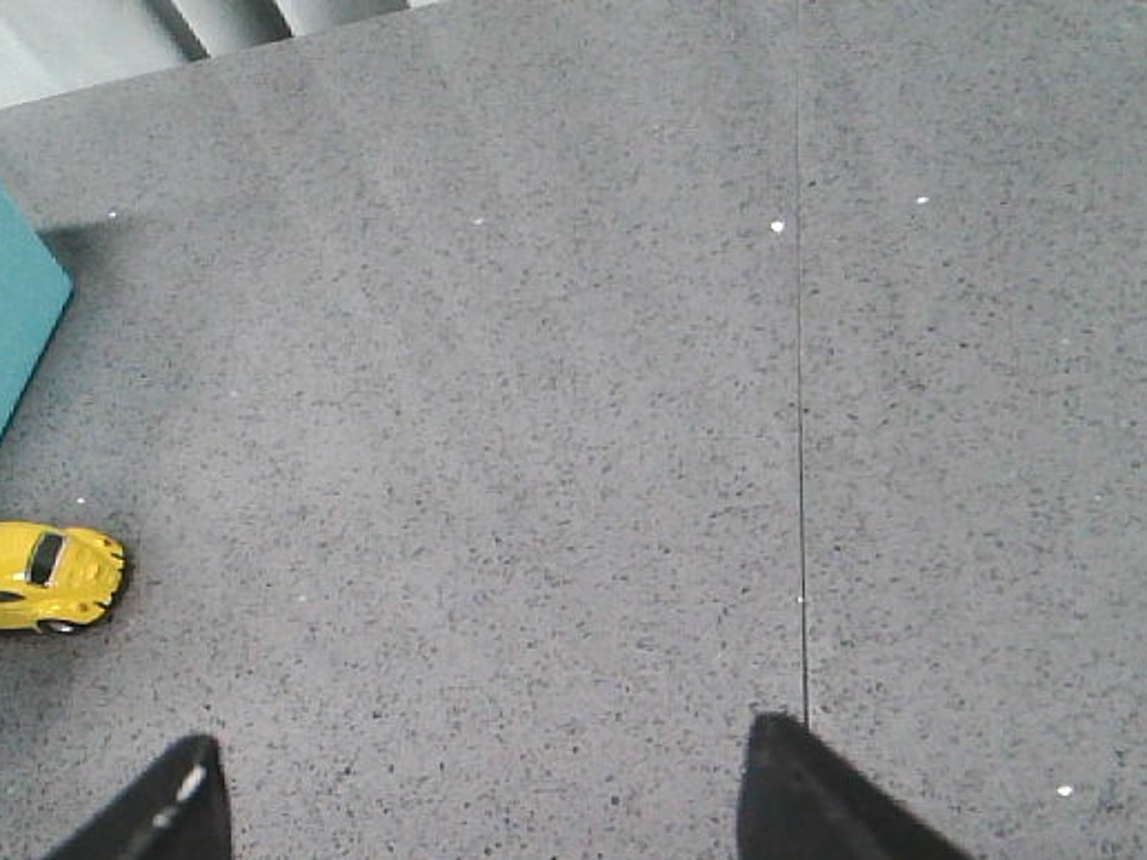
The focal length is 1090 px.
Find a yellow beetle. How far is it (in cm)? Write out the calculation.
Position in the image: (3, 576)
Edges: (13, 524), (19, 628)
Apparent size = √((19 − 13)² + (628 − 524)²) = 104 px
True size ≈ 4.6 cm
Depth = focal length × true size ÷ apparent size = 1090 × 4.6 ÷ 104 = 48.2 cm
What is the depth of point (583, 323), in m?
0.489
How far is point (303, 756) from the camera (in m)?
0.420
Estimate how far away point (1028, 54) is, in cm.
48.2
